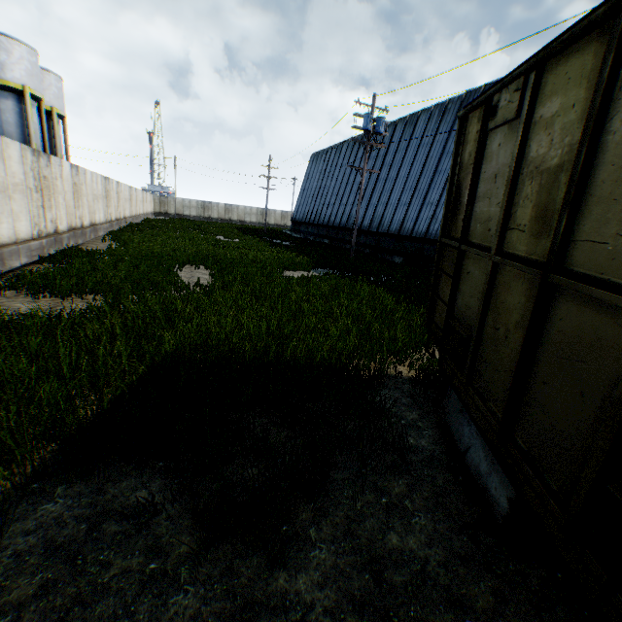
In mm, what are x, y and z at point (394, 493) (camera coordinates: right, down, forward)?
(828, 1815, 3098)

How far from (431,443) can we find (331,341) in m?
2.39

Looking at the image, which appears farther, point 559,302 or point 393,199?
point 393,199

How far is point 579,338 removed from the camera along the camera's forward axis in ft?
6.64

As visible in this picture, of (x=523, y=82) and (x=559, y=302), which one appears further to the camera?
(x=523, y=82)

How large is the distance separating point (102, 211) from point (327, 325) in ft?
64.5

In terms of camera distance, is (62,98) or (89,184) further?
(62,98)

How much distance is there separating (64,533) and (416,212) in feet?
77.8

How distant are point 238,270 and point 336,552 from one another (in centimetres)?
1107

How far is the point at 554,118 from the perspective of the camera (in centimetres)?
238

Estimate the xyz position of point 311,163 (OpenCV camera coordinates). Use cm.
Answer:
(7, -2086, 4406)

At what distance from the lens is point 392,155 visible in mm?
26547

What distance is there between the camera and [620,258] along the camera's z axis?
177cm

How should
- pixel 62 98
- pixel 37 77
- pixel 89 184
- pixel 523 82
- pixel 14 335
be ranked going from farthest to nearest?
1. pixel 62 98
2. pixel 37 77
3. pixel 89 184
4. pixel 14 335
5. pixel 523 82

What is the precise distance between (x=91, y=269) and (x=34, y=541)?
936cm

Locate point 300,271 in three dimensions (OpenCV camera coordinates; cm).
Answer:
(-51, -197, 1555)

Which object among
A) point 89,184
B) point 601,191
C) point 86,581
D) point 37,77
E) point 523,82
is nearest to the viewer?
point 601,191

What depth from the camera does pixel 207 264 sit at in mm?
13430

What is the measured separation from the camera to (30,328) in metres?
5.08

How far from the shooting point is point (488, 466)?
3152 mm

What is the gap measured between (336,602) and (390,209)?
25.9 m

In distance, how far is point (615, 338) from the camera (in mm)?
1770

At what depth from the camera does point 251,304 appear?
8.13 metres
